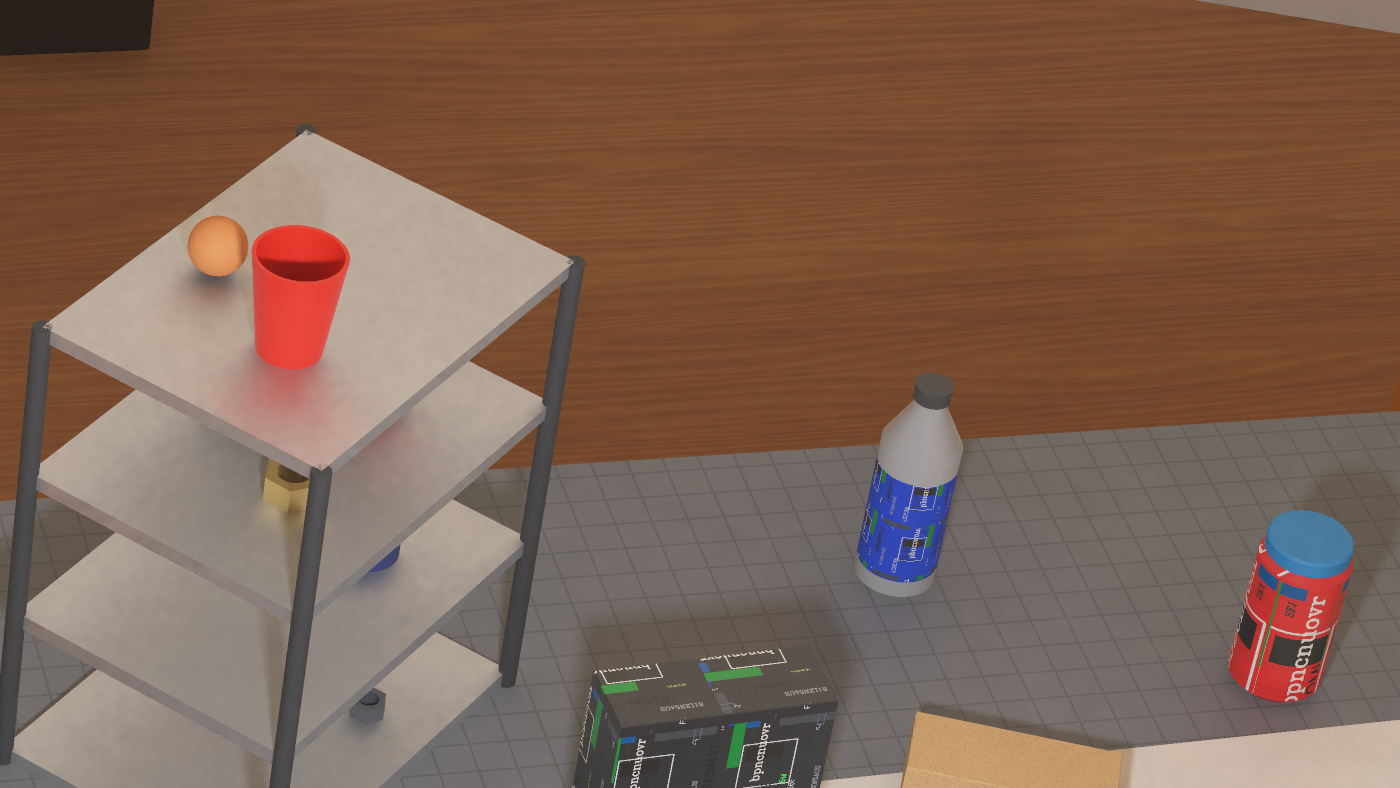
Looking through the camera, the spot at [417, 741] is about 4.08 metres away.
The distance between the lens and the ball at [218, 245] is 3.82 metres.
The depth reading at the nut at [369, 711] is 4.08 metres.
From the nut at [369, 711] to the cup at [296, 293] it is 0.47 metres.
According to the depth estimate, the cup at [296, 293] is 3.73 metres from the camera.
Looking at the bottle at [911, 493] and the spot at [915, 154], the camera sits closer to the bottle at [911, 493].
